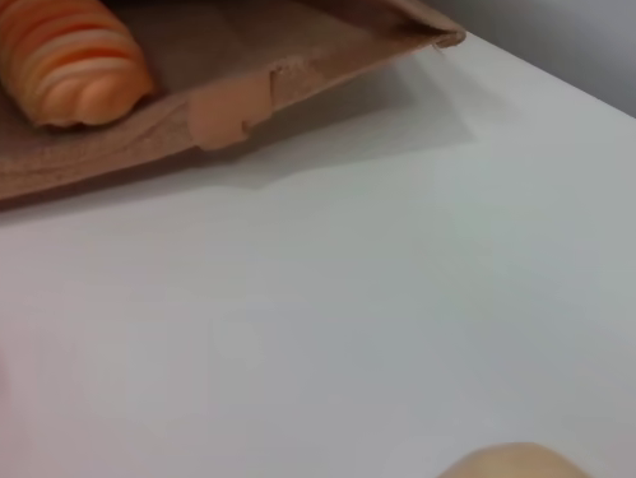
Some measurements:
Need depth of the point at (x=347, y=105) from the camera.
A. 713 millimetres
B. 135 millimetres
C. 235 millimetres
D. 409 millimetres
D.
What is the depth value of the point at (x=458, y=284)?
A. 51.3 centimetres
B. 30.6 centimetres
B.
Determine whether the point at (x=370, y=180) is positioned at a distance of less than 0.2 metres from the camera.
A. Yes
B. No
B.
